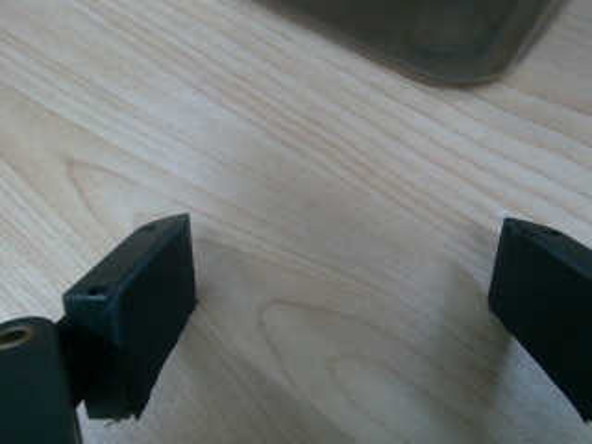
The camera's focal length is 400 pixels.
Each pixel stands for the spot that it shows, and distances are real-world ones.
> What is the direct line distance between pixel (106, 152) and pixel (248, 361)?
7.9 cm.
> What is the direct line distance between pixel (248, 26) and pixel (39, 87)?
7.7 cm.
> What is the direct line distance between pixel (219, 132) and pixel (567, 130)?
11.2 cm.
> Pick the farther one: pixel (106, 152) or pixel (248, 361).
Pixel (106, 152).
> What distance separates pixel (219, 132) from the camera?
12.9 cm.
